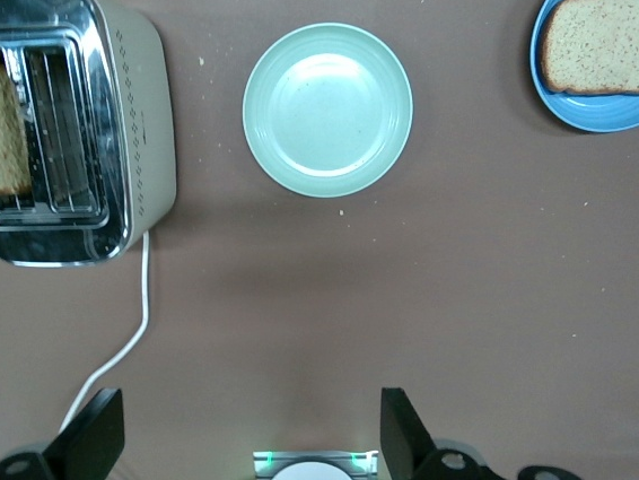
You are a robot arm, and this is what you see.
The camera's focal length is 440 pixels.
Forward gap along the gripper's pointing direction between gripper tips and the toaster at (82, 58)?
Answer:
0.206 metres
Does the TCP fall short of the plate at (329, 99) after 0.8 metres along its heading? Answer yes or no.
Answer:
no
Quick one: lateral offset from the jaws to the toaster at (82, 58)?
Answer:
left: 0.151 metres
By how much, and which way, is the plate at (329, 99) off to the side of the gripper?
Answer:
right: 0.067 metres
To aim straight at the toaster at (82, 58), how far up or down in the gripper's frame should the gripper travel?
Answer:
up: 0.186 metres
